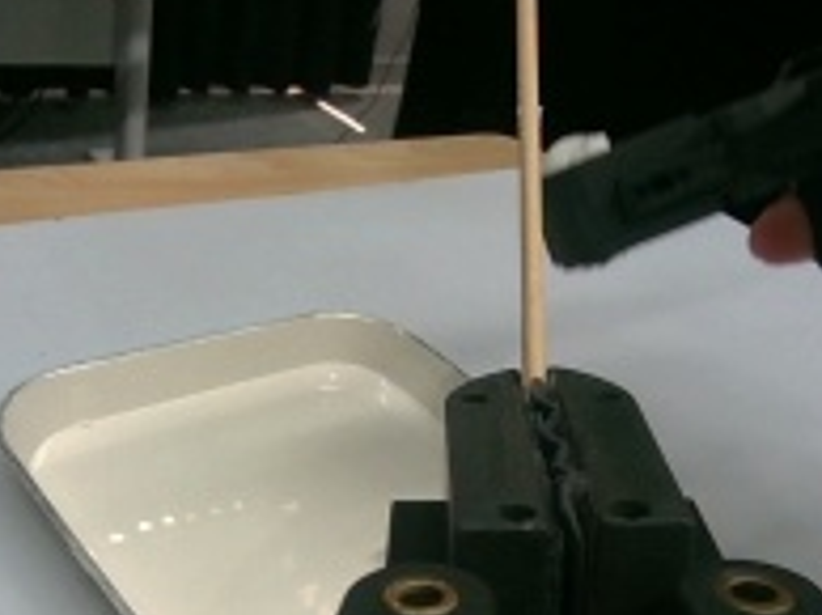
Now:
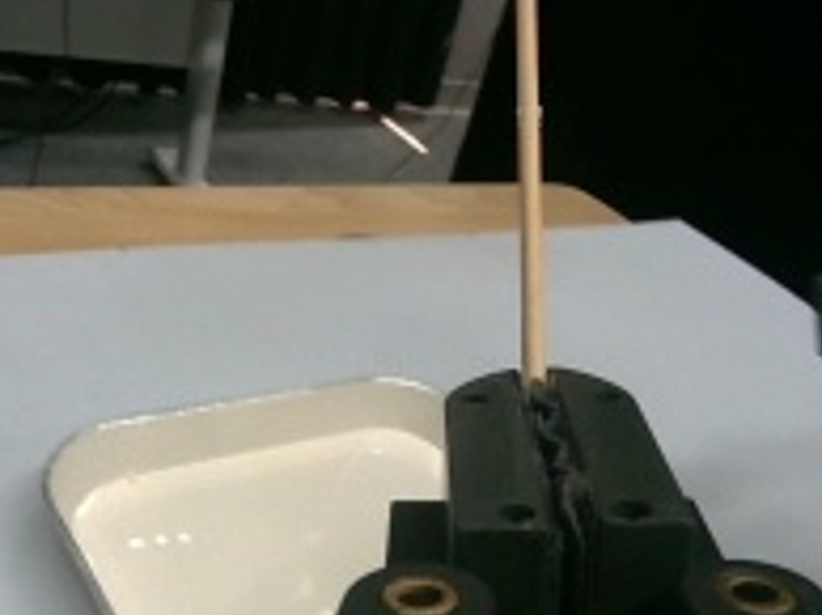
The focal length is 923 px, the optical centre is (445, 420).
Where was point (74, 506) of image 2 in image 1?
[32, 454]
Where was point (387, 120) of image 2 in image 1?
[322, 104]
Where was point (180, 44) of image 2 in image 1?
[103, 42]
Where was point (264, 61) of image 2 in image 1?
[192, 54]
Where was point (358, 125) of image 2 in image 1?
[293, 110]
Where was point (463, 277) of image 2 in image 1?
[403, 221]
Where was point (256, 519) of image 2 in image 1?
[214, 453]
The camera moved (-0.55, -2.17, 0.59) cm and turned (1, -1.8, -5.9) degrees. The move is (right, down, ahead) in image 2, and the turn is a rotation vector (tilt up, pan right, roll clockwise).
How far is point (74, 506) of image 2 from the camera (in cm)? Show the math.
In image 1: (32, 454)
Lens distortion: small
Without the rotation = (32, 454) rotated by (-1, 1.8, 5.9) degrees = (64, 429)
Disparity in y = 429 − 506 = -77 px
Pixels from centre = 429 − 420 = 9 px
Depth = (focal length × move down − pixels from centre × move ahead) ÷ disparity = (923 × (-2.17) − 9 × 0.59) ÷ (-77) = (-2002.91 − 5.31) ÷ (-77) = -2008.22 ÷ (-77) = 26.1 cm
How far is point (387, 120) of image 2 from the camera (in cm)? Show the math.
In image 1: (322, 104)
Lens distortion: small
Without the rotation = (322, 104) rotated by (-1, 1.8, 5.9) degrees = (384, 113)
Disparity in y = 113 − 120 = -7 px, too small to triangulate
Depth ≈ 258.9 cm
